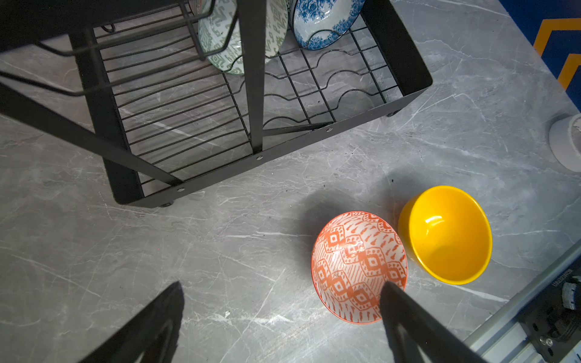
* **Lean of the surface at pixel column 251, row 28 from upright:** 0°
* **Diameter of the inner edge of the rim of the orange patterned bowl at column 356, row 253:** 0.11 m
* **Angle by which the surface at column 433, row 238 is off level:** 14°
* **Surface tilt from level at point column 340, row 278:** 20°
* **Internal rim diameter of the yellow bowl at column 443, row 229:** 0.10 m
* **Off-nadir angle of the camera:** 13°
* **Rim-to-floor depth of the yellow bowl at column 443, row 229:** 0.05 m
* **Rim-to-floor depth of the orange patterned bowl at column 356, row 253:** 0.05 m
